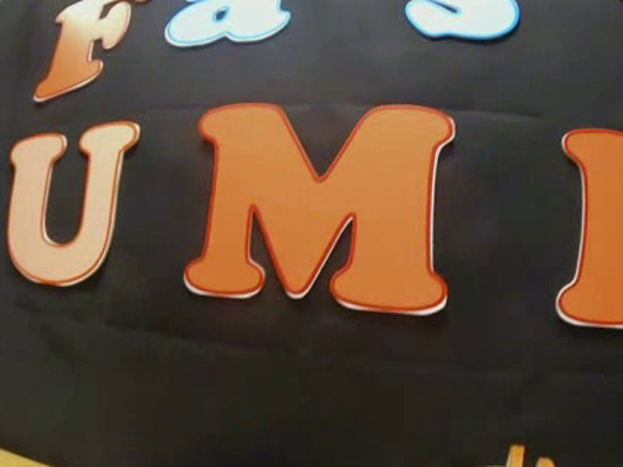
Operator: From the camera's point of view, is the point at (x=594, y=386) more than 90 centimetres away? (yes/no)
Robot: No
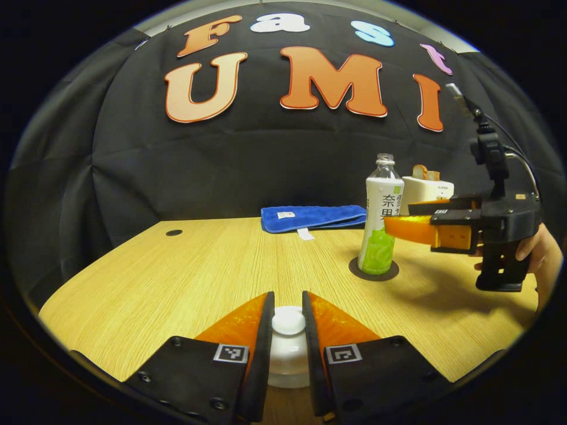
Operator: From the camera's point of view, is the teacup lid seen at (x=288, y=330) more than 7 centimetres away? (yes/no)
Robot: Yes
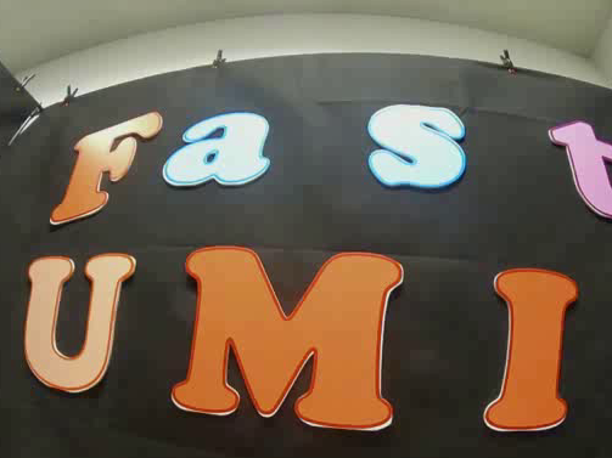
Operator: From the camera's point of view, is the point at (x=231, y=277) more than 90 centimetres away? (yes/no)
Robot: No
